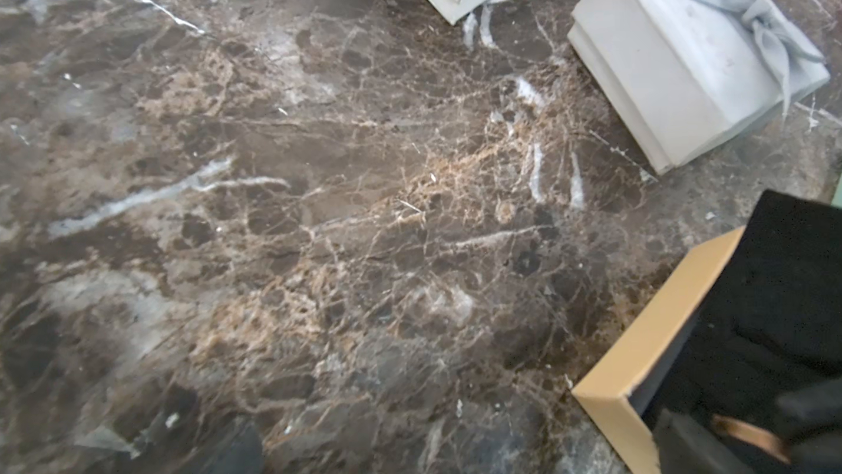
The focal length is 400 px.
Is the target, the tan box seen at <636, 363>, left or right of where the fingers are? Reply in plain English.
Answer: Right, as far as I can tell.
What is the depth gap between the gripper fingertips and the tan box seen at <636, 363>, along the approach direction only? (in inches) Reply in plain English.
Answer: Approximately 0.7 in.
